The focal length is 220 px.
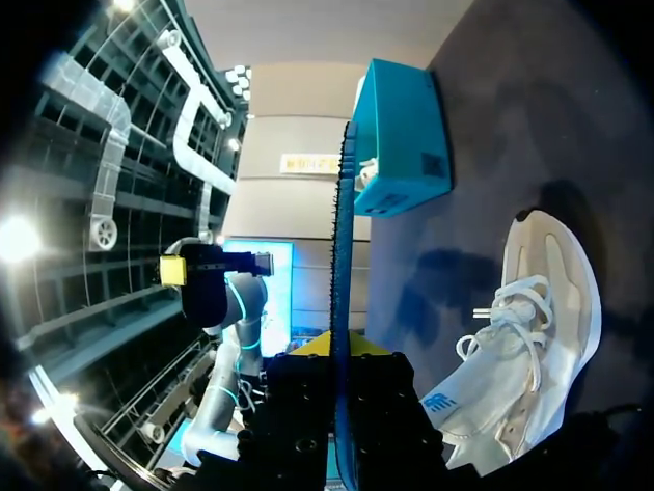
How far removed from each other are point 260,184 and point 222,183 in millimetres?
4430

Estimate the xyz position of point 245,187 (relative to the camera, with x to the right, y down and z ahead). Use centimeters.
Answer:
(-84.2, -59.8, 208.8)

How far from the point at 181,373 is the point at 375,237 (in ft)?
22.496

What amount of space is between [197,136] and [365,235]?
5463mm

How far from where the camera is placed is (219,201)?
20.486 feet

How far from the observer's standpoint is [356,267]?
6.437 feet

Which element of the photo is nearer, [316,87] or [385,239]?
[385,239]

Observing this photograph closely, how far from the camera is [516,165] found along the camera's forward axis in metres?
0.179

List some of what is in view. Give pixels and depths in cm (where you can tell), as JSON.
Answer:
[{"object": "shoe", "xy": [525, 345]}, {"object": "insole", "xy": [342, 257], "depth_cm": 9.6}]

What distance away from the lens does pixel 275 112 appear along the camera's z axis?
2133 mm

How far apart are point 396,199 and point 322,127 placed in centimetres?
216.3

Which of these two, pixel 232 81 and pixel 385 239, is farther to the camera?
pixel 232 81

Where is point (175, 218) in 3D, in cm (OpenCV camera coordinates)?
(-408.6, -75.3, 485.2)

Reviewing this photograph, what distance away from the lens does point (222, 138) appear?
5619mm

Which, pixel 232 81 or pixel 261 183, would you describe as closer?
pixel 261 183

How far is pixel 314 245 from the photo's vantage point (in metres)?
1.948

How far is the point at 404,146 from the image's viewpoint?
324mm

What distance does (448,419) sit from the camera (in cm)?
8.0
